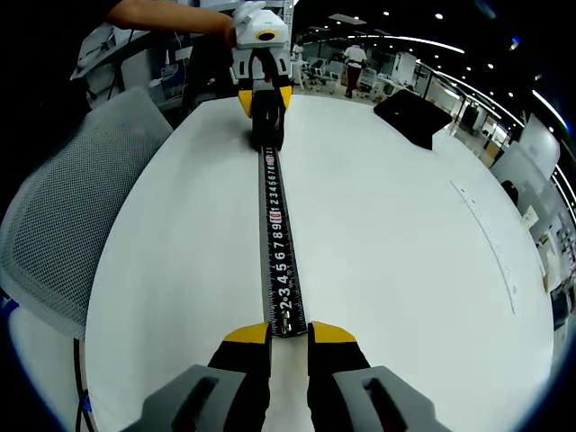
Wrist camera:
Compute the depth of the spot at (213,273) in camera coordinates.
Answer: 14.9 cm.
Are the camera and the blade @ (277,261) separated by more than 9 cm?
Answer: Yes
what depth is the case @ (266,122) at
Answer: It's roughly 23.2 cm from the lens.
What's the distance to the spot at (234,144) from the camera position?
Answer: Maybe 27.6 cm.
From this vantage point, how far off is the spot at (295,194)?
Answer: It's 21.0 cm away.
Find the real distance, not the image one, between the case @ (266,122) and the spot at (177,193).
Answer: My estimate is 15.0 cm.
From the camera, how far is the spot at (320,234)?
Answer: I'd say 18.1 cm.
The spot at (177,193) closer than 30 cm to the lens?
Answer: Yes
